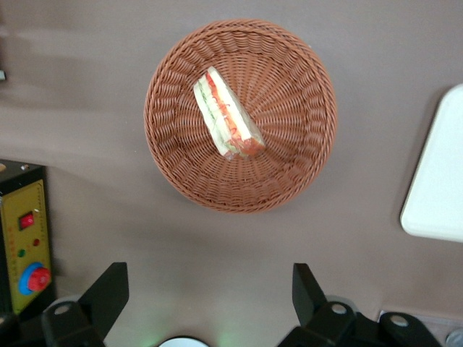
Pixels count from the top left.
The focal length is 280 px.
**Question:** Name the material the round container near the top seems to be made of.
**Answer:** Woven wicker or rattan

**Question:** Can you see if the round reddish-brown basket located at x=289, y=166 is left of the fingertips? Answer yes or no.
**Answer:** No.

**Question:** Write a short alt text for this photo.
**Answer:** A wrapped sandwich sits in a round woven basket on a grey surface, with black gripper fingers below.

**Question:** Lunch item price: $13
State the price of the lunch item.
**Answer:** The lunch item costs $13.

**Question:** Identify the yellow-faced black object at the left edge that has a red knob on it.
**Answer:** A control box with buttons

